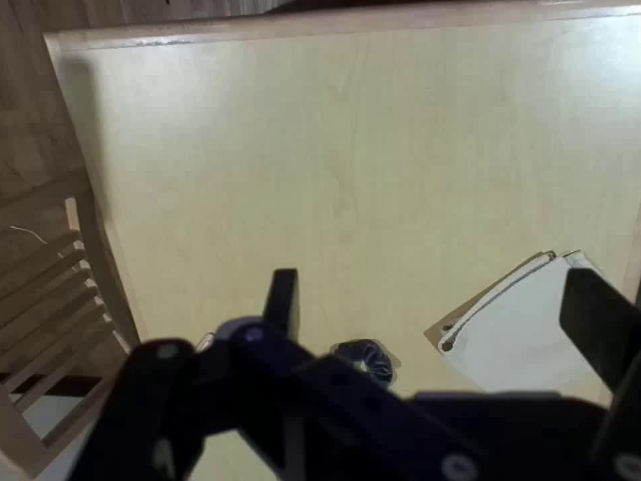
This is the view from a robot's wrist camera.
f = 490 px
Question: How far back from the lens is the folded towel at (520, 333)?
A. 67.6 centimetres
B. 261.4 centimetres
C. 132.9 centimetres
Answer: A

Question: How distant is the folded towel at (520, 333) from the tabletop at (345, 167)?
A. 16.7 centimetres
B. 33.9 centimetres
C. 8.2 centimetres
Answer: B

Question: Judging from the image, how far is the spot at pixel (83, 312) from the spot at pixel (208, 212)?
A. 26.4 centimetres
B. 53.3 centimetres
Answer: B

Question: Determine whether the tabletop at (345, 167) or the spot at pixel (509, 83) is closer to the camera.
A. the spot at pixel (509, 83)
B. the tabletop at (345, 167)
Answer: A

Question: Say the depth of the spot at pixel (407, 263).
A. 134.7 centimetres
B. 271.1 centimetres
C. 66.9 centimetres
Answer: C

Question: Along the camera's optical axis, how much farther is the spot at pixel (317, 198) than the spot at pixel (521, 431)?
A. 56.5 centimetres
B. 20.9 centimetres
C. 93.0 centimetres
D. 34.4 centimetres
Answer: A

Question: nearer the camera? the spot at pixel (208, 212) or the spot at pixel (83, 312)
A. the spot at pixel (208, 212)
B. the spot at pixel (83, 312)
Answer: A

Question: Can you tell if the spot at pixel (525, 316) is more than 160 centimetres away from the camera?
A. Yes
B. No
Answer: B

